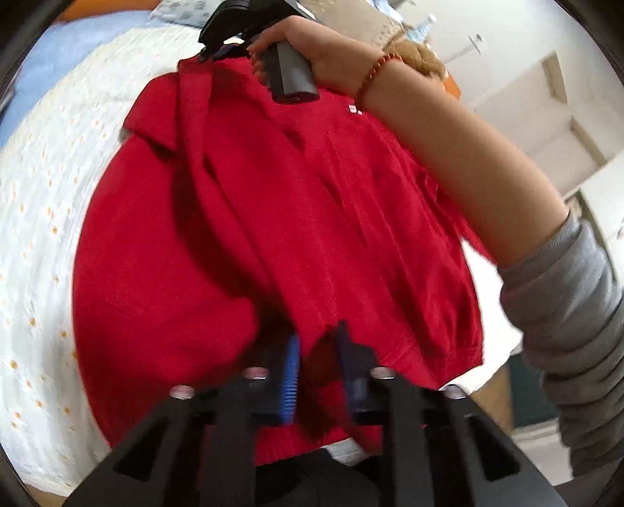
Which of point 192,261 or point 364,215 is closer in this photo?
point 192,261

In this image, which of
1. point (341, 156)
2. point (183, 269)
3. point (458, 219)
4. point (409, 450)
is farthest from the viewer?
point (458, 219)

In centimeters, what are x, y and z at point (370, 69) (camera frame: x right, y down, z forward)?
(3.9, -13.8, 11.9)

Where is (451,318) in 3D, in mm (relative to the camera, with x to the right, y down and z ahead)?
(168, 61, 252)

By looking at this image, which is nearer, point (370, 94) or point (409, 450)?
point (409, 450)

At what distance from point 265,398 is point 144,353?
0.240 feet

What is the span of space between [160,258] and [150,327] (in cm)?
4.2

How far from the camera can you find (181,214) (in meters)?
0.139

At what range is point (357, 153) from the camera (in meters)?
0.319

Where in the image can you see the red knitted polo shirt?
(281,218)

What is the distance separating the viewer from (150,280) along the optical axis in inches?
4.46

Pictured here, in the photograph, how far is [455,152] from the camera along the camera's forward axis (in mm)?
115

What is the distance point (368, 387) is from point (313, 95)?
18.4cm

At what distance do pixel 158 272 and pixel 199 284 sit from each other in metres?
0.027

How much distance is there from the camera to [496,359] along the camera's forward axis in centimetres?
38.4

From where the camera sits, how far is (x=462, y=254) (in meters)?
0.353

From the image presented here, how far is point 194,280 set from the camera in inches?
4.92

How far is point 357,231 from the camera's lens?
23.6 centimetres
